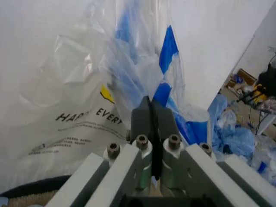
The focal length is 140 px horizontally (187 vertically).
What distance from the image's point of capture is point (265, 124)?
50.63 inches

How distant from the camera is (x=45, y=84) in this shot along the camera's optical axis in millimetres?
296

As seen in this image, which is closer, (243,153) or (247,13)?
(247,13)

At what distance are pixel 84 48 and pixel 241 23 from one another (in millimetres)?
535

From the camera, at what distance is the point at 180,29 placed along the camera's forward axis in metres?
0.384

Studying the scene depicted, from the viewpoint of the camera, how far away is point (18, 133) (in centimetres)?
31.7

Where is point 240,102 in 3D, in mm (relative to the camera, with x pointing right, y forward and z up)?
(2084, 2708, 31)

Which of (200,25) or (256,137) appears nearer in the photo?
(200,25)

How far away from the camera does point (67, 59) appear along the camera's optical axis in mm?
293

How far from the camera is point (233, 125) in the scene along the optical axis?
1121mm

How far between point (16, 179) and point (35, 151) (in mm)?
84

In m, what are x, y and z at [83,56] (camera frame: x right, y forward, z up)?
(-0.118, 0.304, 0.078)

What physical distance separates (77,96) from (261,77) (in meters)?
3.851

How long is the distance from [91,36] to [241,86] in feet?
12.081

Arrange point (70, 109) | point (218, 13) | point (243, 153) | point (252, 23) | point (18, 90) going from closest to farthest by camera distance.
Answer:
point (18, 90), point (70, 109), point (218, 13), point (252, 23), point (243, 153)

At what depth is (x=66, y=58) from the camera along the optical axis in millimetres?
292

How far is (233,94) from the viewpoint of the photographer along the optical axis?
113.11 inches
